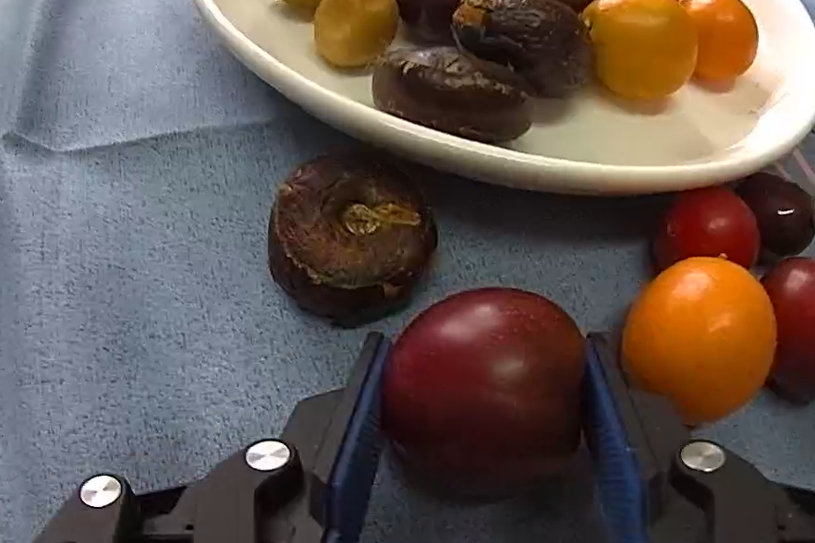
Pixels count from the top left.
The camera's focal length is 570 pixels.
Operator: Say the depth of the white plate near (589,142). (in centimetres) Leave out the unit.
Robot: 17.4
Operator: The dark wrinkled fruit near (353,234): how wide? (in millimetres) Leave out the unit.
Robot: 38
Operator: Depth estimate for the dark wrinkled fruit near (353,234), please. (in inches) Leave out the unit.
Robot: 5.0
